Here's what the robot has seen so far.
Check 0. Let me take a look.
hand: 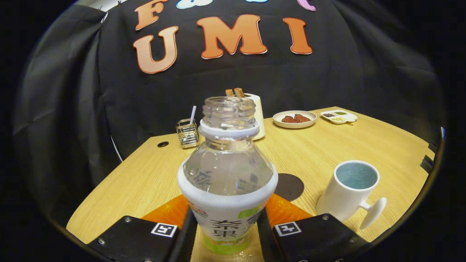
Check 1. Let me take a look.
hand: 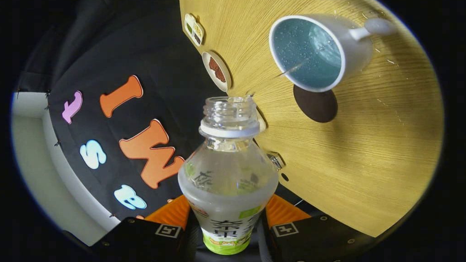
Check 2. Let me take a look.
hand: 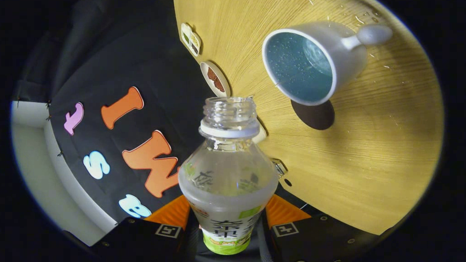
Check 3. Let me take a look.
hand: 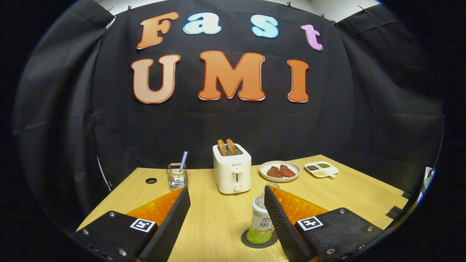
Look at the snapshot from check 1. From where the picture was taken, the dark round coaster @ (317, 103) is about 22.8 cm away.
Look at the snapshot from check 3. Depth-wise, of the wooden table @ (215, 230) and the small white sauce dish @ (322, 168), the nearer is the wooden table.
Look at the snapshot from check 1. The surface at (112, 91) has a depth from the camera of 63.4 cm.
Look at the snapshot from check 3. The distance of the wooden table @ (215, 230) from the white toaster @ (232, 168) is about 22.2 cm.
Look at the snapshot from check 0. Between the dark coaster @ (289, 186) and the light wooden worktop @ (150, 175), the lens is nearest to the dark coaster.
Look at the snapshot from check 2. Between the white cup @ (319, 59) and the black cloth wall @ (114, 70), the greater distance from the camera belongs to the black cloth wall.
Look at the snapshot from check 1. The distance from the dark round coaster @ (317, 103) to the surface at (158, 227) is 28.2 cm.
